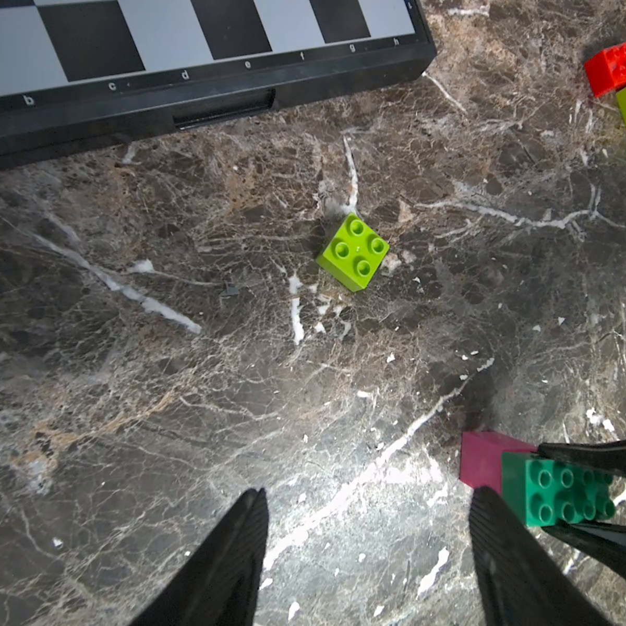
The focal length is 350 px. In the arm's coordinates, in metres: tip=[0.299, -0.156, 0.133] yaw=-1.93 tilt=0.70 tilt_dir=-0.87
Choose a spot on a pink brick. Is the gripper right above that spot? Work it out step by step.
Pink brick: pixel (483, 461)
Spot straight below the gripper: (285, 421)
Gap right in the image: about 0.123 m
Gap up in the image: about -0.029 m
Image right, in the arm's axes = (cos(yaw), sin(yaw)) = (cos(-1.93), sin(-1.93)) = (-0.352, -0.936)
Image up, in the arm's axes = (-sin(yaw), cos(yaw)) = (0.936, -0.352)
Move = gap right * image right + gap up * image up = 0.123 * (-0.352, -0.936) + (-0.029) * (0.936, -0.352) = (-0.070, -0.105) m
New position = tip + move = (0.299, -0.156) + (-0.070, -0.105) = (0.229, -0.261) m
Length of the move = sqrt((-0.070)^2 + (-0.105)^2) = 0.126 m
Lined up (within 0.02 m)? 0.126 >= 0.02, so no
